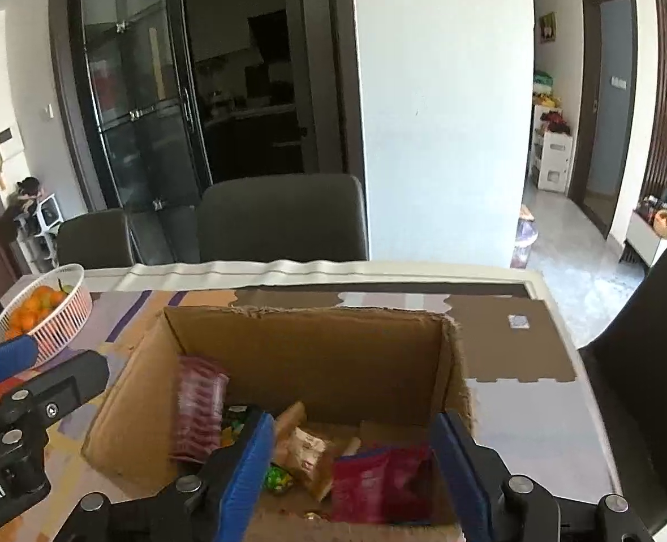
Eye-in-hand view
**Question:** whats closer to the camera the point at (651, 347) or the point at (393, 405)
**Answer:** The point at (393, 405)

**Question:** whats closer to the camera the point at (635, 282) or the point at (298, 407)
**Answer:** The point at (298, 407)

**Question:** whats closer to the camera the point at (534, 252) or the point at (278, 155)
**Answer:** The point at (534, 252)

